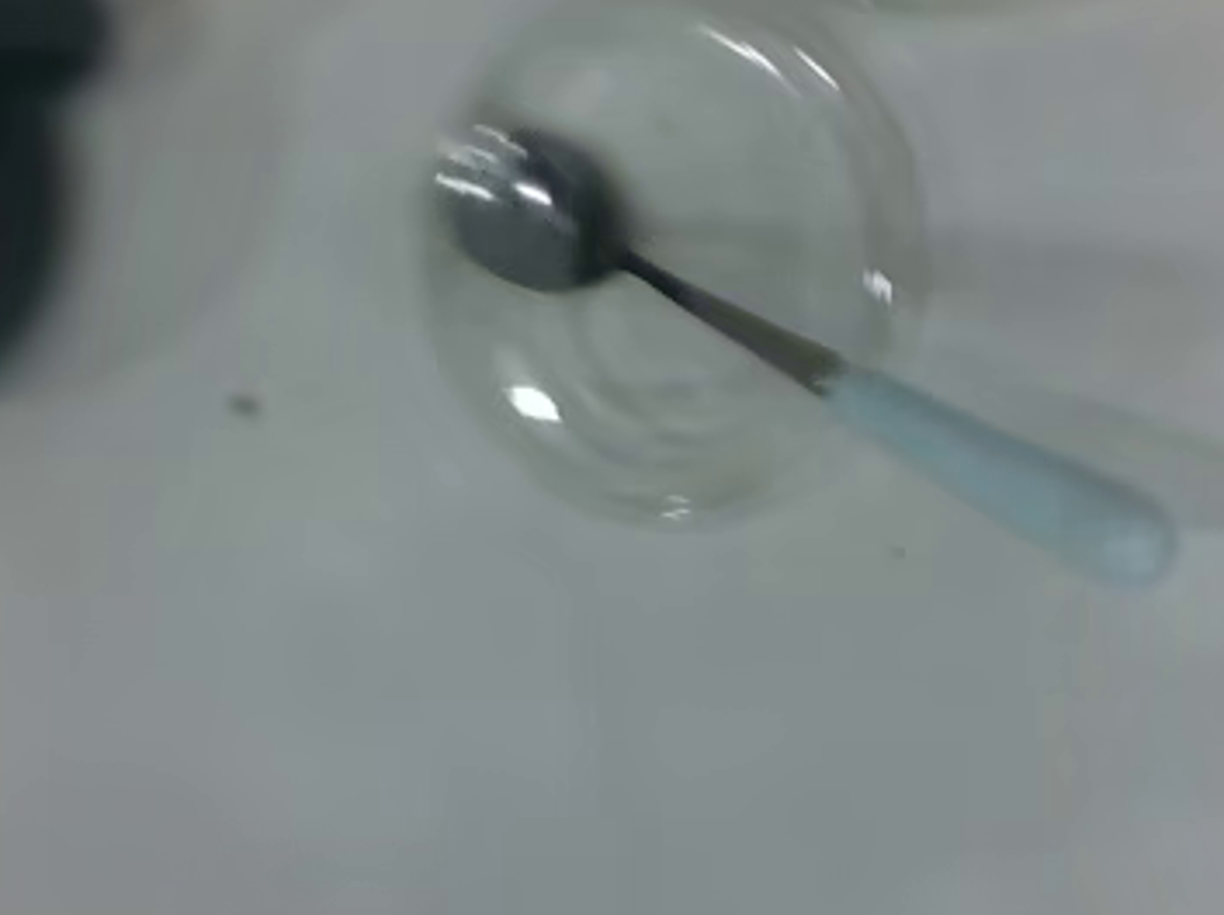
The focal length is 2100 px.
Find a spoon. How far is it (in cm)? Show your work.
Location: (525, 202)
Edge pixels: (443, 163), (1177, 539)
Span in the image = √((1177 - 443)² + (539 - 163)²) = 825 px
True span ≈ 13.9 cm
Distance = focal length × true span / span in the image = 2100 × 13.9 / 825 = 35.4 cm
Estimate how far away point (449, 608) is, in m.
0.39
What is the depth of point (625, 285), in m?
0.35
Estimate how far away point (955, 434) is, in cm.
33.4
